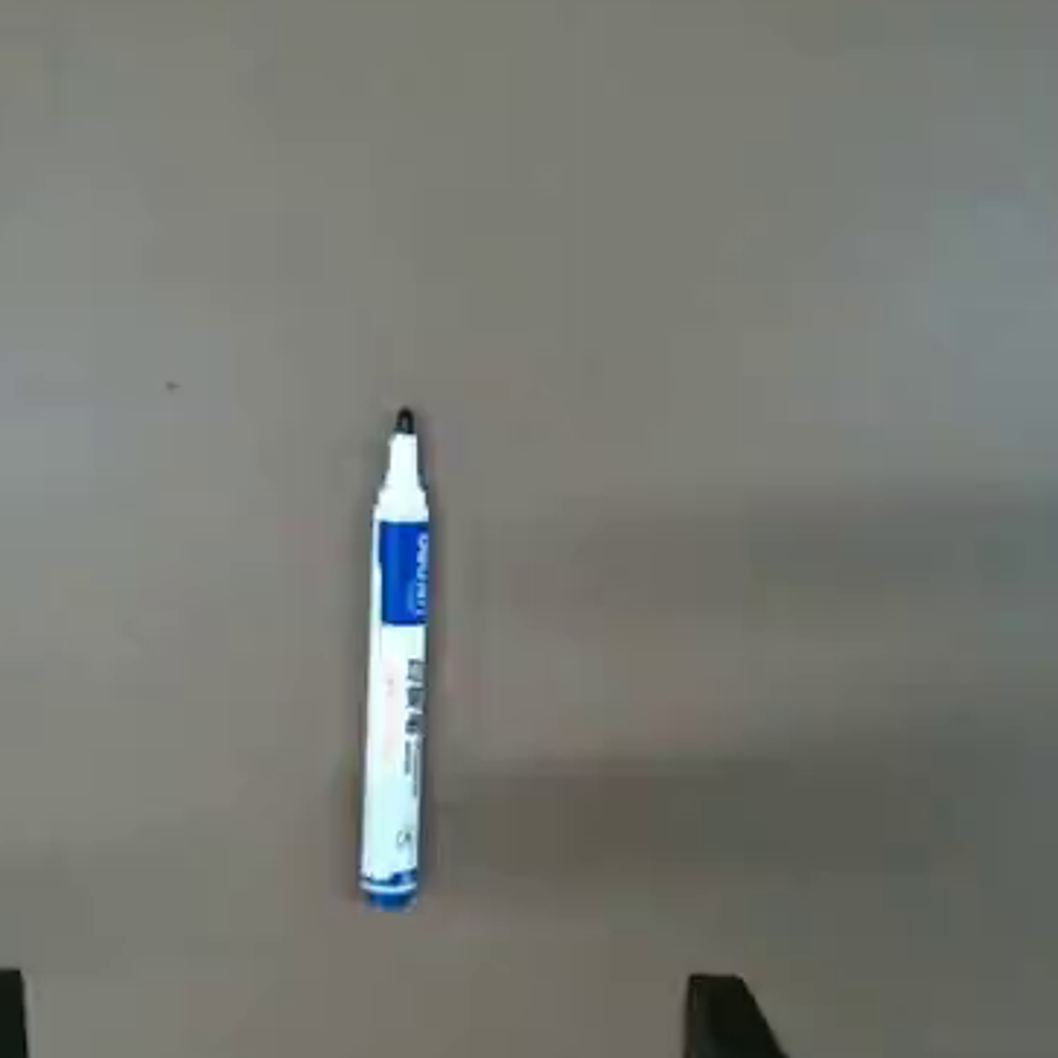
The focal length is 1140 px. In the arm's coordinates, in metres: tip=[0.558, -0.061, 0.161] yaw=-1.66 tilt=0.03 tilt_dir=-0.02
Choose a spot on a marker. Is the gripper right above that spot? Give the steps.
Marker: at (400, 520)
Spot straight below the gripper: (402, 751)
Gap right in the picture ≈ -0.001 m
Gap up in the picture ≈ 0.063 m
Picture right, in the arm's axes = (cos(yaw), sin(yaw)) = (cos(-1.66), sin(-1.66)) = (-0.089, -0.996)
Picture up, in the arm's axes = (-sin(yaw), cos(yaw)) = (0.996, -0.089)
Move = gap right · picture right + gap up · picture up = -0.001 · (-0.089, -0.996) + 0.063 · (0.996, -0.089) = (0.063, -0.005) m
Goal = tip + move = (0.558, -0.061) + (0.063, -0.005) = (0.621, -0.066) m
Length of the move = √(0.063² + (-0.005)²) = 0.063 m
Lined up (within 0.02 m)? 0.063 ≥ 0.02, so no
